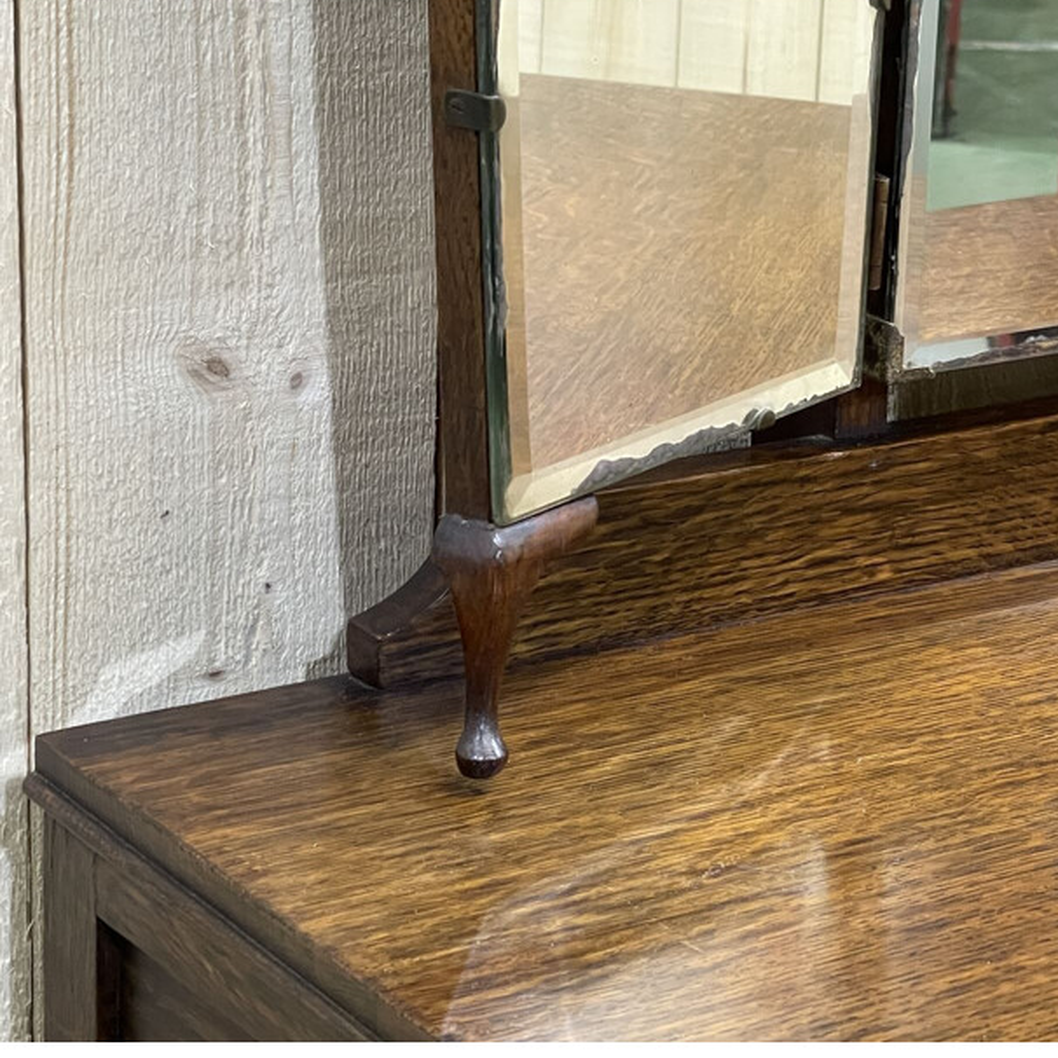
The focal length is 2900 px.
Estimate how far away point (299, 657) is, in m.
1.38
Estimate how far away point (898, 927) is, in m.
1.14
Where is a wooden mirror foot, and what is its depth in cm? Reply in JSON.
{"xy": [498, 606], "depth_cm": 123.3}
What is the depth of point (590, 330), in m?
1.23
